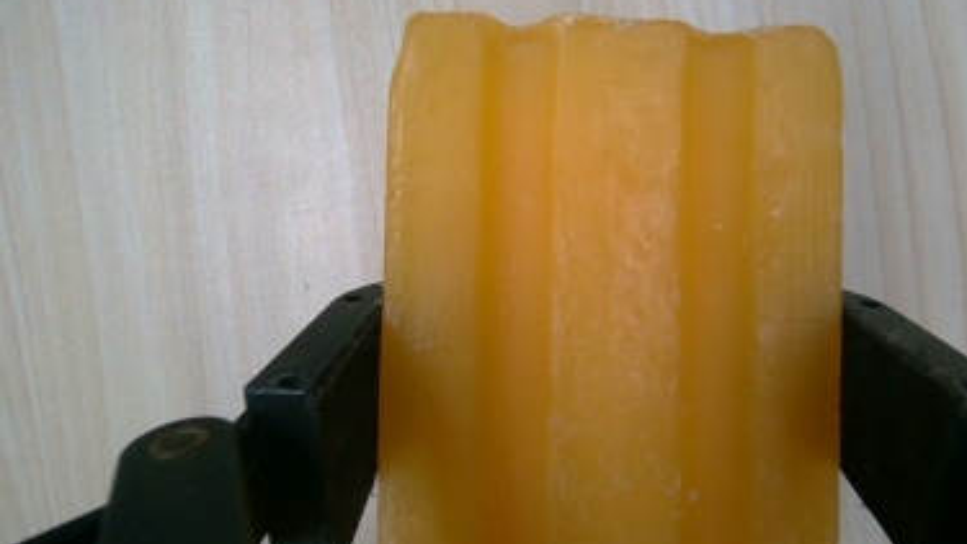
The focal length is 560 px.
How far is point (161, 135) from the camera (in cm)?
16.9
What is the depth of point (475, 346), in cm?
7.8
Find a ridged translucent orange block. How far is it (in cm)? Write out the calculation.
Position in the image: (609, 385)
Endpoints: (385, 299), (839, 299)
Span in pixels = 839 - 385 = 454 px
Actual span: about 6.4 cm
Depth = focal length * actual span / span in pixels = 560 * 6.4 / 454 = 7.9 cm
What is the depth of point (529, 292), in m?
0.078
